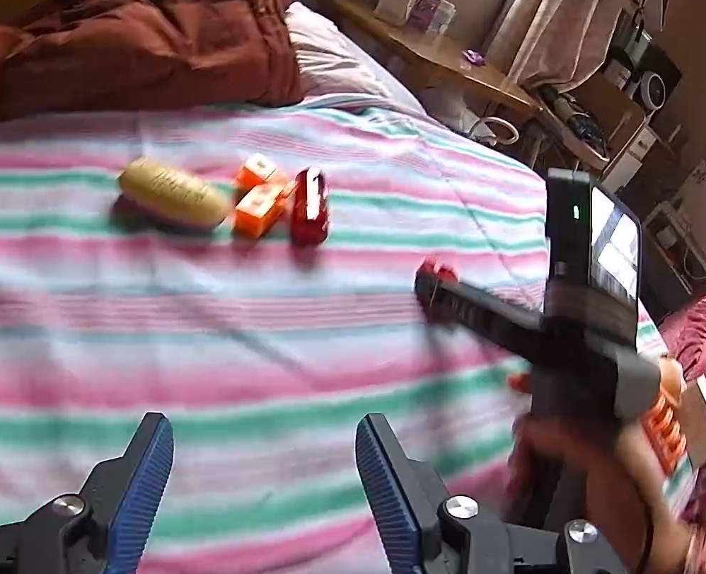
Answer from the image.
Identify the one closer to the camera: the spot at pixel x=476, y=184 or the spot at pixel x=545, y=539. the spot at pixel x=545, y=539
Which of the spot at pixel x=20, y=80 and the spot at pixel x=247, y=411 is the camera farther from? the spot at pixel x=20, y=80
Compare the spot at pixel x=308, y=514 with the spot at pixel x=96, y=519: which one is closer to the camera? the spot at pixel x=96, y=519
What's the distance to the spot at pixel x=474, y=420 from the camera position (mm)? Roughly is fine. roughly 268 millimeters
